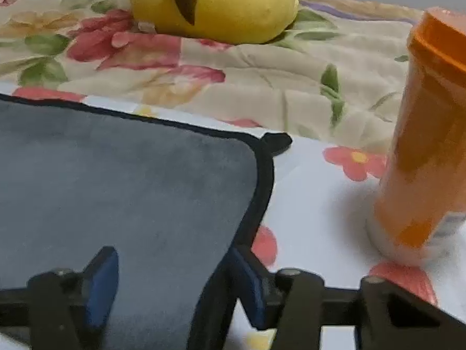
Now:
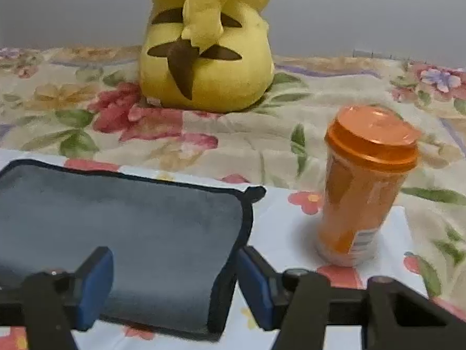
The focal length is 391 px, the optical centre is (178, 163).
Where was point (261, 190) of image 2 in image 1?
[285, 138]
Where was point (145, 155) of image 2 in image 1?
[126, 87]
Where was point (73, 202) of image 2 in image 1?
[7, 141]
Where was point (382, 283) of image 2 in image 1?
on the gripper
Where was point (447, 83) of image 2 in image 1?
out of view
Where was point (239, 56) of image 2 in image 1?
out of view
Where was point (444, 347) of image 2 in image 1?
on the gripper
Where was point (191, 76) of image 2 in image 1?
out of view
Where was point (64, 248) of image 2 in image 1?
out of view
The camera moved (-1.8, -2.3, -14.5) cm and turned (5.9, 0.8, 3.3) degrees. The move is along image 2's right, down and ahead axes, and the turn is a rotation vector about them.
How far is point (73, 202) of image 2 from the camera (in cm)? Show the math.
In image 1: (7, 141)
Lens distortion: too large to triangulate
Estimated depth ~ 41.7 cm
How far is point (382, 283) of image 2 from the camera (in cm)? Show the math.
In image 1: it moves with the camera, so can't triangulate
Estimated depth ~ 8.5 cm
